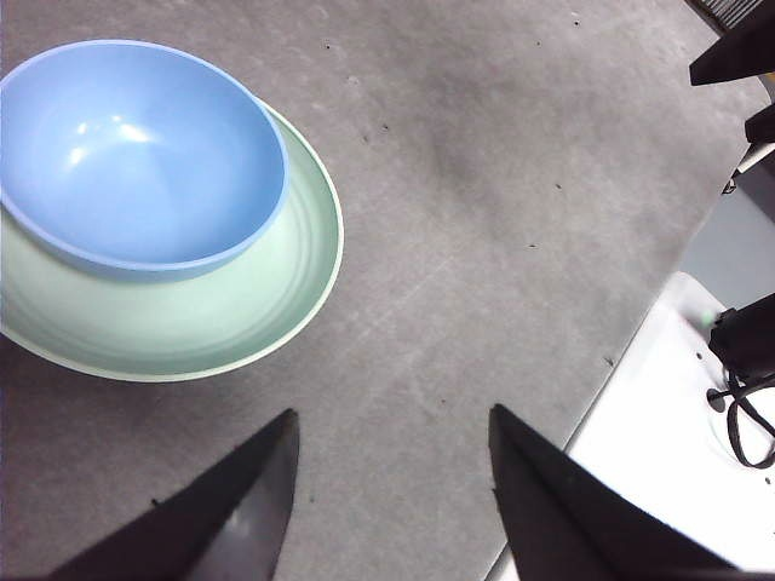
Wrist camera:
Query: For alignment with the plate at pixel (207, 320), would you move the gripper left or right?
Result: left
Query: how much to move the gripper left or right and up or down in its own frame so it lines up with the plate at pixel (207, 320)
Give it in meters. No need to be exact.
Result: left by 0.10 meters, down by 0.04 meters
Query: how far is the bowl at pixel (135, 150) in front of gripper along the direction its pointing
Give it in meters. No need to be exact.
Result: around 0.20 meters
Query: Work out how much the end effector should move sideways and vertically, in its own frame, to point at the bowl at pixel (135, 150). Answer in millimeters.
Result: left by 143 millimeters, up by 38 millimeters
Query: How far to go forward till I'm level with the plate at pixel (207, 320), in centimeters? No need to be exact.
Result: around 16 centimeters
